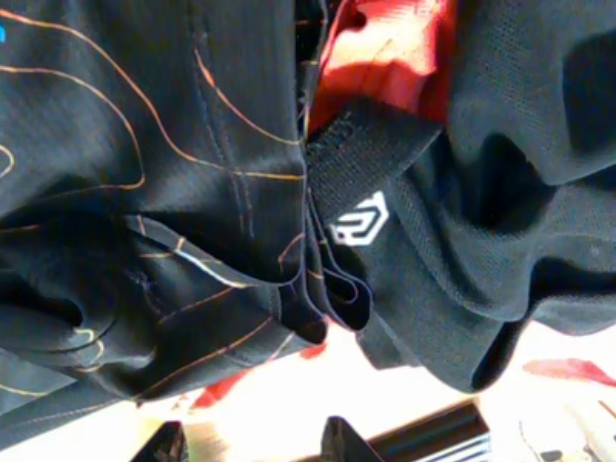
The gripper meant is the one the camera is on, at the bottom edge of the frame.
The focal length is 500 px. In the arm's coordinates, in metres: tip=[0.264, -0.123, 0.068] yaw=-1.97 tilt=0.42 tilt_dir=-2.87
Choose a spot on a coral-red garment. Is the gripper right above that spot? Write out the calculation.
Coral-red garment: at (390, 40)
Going straight down, the gripper lands at: (189, 242)
Error right in the image ≈ 0.052 m
Error up in the image ≈ 0.050 m
Image right, in the arm's axes = (cos(yaw), sin(yaw)) = (cos(-1.97), sin(-1.97)) = (-0.389, -0.921)
Image up, in the arm's axes = (-sin(yaw), cos(yaw)) = (0.921, -0.389)
Move = error right × image right + error up × image up = 0.052 × (-0.389, -0.921) + 0.050 × (0.921, -0.389) = (0.026, -0.067) m
New position = tip + move = (0.264, -0.123) + (0.026, -0.067) = (0.290, -0.190) m
Distance to move = √(0.026² + (-0.067)²) = 0.072 m
Lined up (within 0.02 m)? 0.072 ≥ 0.02, so no
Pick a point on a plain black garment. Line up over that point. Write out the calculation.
Plain black garment: at (569, 200)
Going straight down, the gripper lands at: (189, 242)
Error right in the image ≈ 0.098 m
Error up in the image ≈ 0.015 m
Image right, in the arm's axes = (cos(yaw), sin(yaw)) = (cos(-1.97), sin(-1.97)) = (-0.389, -0.921)
Image up, in the arm's axes = (-sin(yaw), cos(yaw)) = (0.921, -0.389)
Move = error right × image right + error up × image up = 0.098 × (-0.389, -0.921) + 0.015 × (0.921, -0.389) = (-0.024, -0.096) m
New position = tip + move = (0.264, -0.123) + (-0.024, -0.096) = (0.240, -0.219) m
Distance to move = √((-0.024)² + (-0.096)²) = 0.099 m
Lined up before moving (within 0.02 m)? 0.099 ≥ 0.02, so no
